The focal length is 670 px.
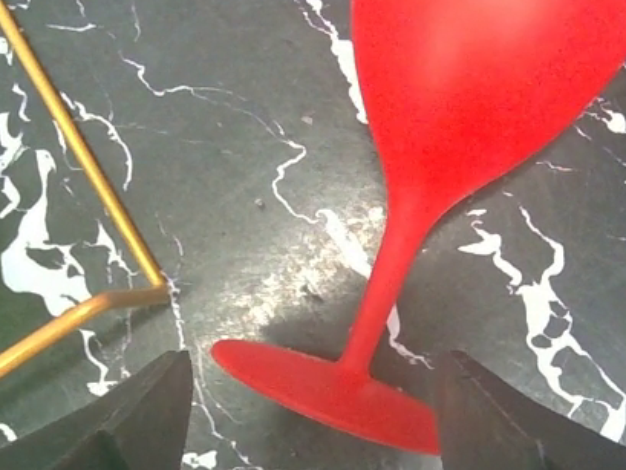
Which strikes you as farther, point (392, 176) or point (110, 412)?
point (392, 176)

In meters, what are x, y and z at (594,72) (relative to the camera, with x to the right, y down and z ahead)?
(0.069, -0.040, 0.165)

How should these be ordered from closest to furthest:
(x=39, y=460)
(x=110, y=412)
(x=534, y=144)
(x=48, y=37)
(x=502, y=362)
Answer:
(x=39, y=460) < (x=110, y=412) < (x=534, y=144) < (x=502, y=362) < (x=48, y=37)

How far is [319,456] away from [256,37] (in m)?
0.141

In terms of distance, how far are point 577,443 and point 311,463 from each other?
0.488 ft

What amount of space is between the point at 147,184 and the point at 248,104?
0.043 metres

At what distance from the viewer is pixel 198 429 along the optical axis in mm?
220

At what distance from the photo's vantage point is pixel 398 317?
21.7cm

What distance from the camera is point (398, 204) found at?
183mm

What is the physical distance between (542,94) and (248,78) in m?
0.101

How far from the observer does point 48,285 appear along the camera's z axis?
228mm

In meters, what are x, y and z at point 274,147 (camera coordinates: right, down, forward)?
(-0.013, -0.029, 0.224)

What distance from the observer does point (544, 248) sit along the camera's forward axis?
0.214m

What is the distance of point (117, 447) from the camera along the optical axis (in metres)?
0.102

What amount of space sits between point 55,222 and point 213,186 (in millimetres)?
56

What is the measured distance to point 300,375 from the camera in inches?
6.94

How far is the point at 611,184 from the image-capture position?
213 mm

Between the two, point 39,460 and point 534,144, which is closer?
point 39,460

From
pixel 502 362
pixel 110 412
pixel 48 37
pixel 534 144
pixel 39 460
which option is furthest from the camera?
pixel 48 37

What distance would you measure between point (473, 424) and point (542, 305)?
11.5cm

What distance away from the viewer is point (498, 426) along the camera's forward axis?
9.4 cm

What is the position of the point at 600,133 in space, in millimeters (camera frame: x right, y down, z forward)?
(93, -32, 215)

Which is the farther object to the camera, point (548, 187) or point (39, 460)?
point (548, 187)
